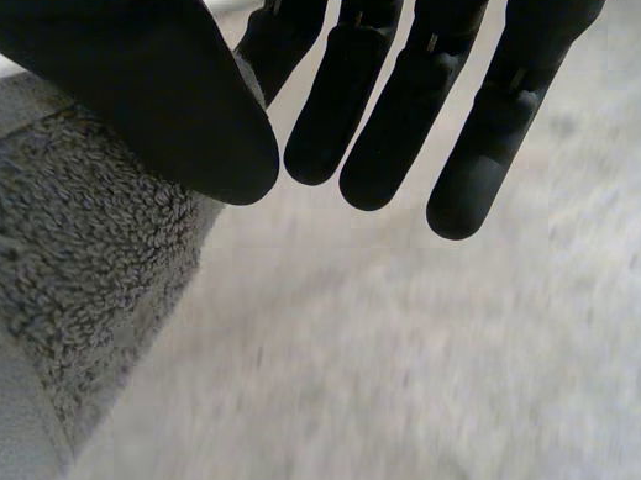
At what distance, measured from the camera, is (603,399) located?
61.0cm

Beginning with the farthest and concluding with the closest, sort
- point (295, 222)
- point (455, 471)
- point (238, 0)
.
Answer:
1. point (238, 0)
2. point (295, 222)
3. point (455, 471)

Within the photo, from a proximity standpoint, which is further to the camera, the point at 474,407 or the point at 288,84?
the point at 288,84

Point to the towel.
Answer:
[29,252]

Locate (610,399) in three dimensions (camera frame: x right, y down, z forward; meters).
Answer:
(0.357, 0.196, 0.611)

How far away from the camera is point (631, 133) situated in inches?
32.25

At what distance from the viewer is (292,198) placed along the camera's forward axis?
2.396ft

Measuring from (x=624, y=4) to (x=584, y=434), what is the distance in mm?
873

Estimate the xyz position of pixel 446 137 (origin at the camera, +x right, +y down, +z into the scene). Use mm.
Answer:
(205, -168, 795)

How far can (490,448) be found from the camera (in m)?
0.577

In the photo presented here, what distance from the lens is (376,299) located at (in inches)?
25.96

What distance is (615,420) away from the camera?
599 millimetres

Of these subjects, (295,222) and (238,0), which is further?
(238,0)

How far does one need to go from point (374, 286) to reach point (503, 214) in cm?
23.4

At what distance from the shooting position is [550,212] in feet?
2.419

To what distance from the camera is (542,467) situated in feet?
1.872

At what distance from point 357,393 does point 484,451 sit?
159mm

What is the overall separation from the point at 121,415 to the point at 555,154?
0.739 m
